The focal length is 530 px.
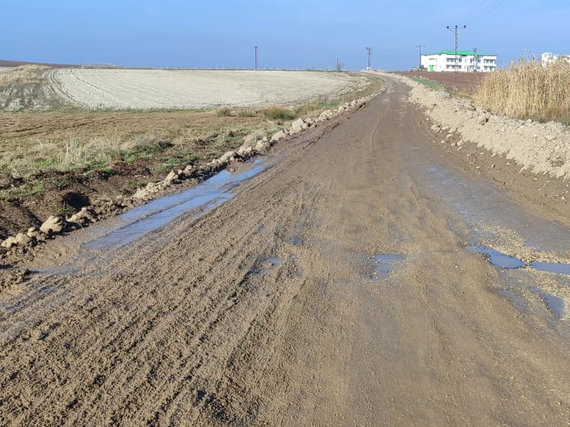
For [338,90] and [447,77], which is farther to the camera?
[447,77]

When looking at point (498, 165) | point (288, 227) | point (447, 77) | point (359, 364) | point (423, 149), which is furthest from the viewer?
point (447, 77)

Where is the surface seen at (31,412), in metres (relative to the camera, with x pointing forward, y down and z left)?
(3.59, 1.29, 1.64)

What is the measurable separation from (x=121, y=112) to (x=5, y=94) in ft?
69.8

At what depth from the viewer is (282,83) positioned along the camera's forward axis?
2874 inches

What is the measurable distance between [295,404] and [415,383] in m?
0.87

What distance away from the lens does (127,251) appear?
22.4 feet

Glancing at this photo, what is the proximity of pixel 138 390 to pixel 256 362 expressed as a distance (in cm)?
86

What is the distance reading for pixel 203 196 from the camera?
33.4 feet

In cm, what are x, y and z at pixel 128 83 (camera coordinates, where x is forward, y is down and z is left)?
(6790, -1625, 1938)

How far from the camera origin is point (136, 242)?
7.25 meters

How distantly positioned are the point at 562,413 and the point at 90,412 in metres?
3.06

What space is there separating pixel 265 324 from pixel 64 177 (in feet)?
28.4

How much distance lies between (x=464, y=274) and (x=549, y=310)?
1.06 meters

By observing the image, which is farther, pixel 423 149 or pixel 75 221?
pixel 423 149

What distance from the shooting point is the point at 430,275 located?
5707 mm

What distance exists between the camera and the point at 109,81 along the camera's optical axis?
2807 inches

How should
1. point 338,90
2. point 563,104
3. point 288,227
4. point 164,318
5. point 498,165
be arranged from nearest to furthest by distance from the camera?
point 164,318
point 288,227
point 498,165
point 563,104
point 338,90

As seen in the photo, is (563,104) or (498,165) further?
(563,104)

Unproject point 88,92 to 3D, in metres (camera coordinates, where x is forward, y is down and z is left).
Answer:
(53.77, -11.92, 19.15)

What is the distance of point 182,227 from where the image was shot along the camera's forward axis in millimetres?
7867

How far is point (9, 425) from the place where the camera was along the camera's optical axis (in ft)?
11.4

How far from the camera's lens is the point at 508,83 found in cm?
2251
